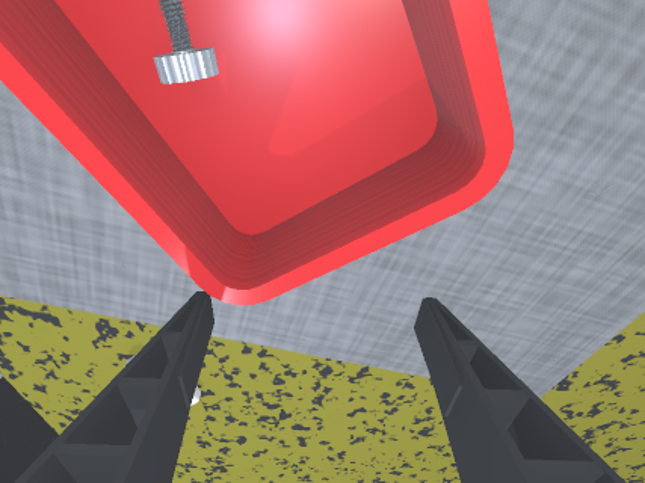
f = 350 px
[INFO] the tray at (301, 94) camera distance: 5.2 inches
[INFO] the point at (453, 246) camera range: 7.0 inches
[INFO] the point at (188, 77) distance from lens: 4.3 inches
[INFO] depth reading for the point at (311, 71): 5.1 inches
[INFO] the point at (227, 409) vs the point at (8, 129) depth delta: 4.2 inches
